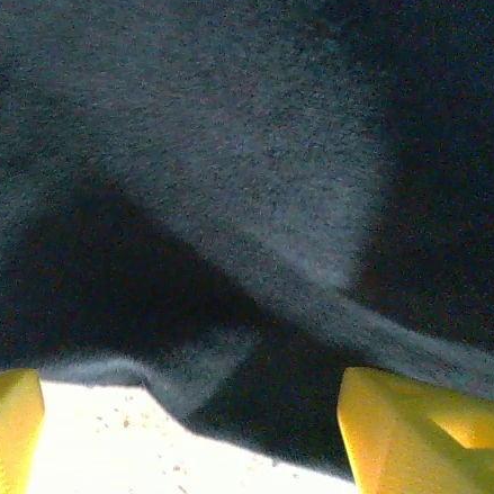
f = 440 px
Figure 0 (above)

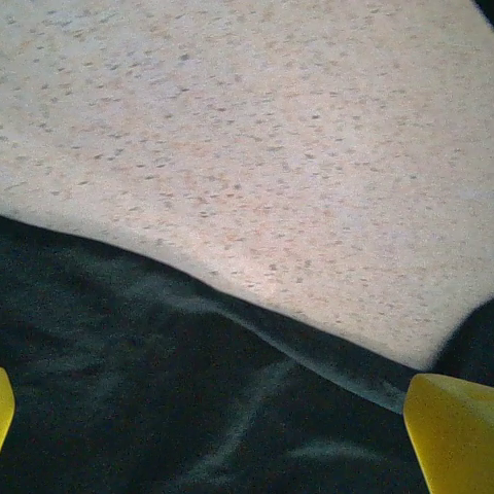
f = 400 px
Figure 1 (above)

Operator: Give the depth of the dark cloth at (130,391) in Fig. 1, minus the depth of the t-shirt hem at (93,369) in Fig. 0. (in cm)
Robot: 7.2 centimeters
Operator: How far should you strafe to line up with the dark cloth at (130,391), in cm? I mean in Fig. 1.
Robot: 3.8 centimeters left
